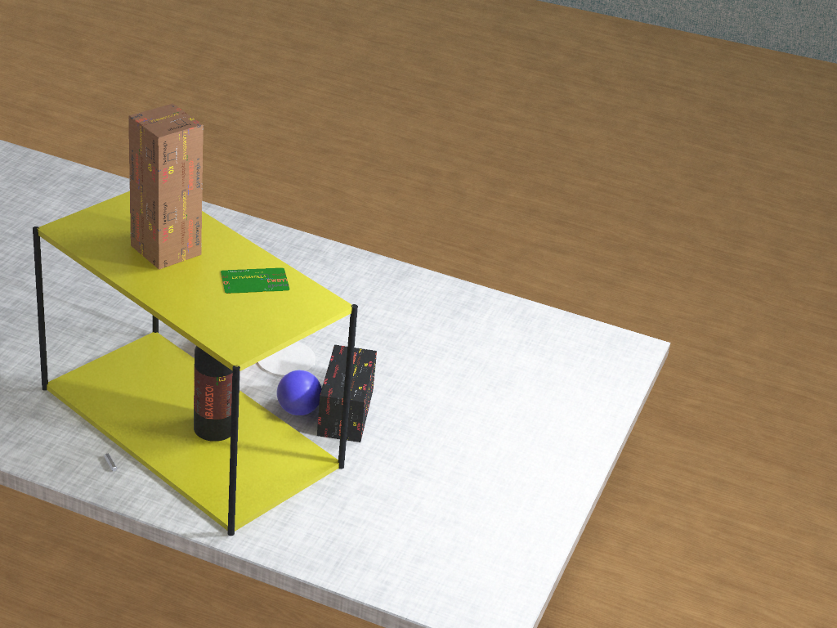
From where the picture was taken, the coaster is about 2.37 meters away.
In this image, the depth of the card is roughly 2.05 meters.
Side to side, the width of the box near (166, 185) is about 0.10 meters.
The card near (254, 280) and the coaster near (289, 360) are 0.34 meters apart.
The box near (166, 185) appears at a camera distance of 1.99 meters.
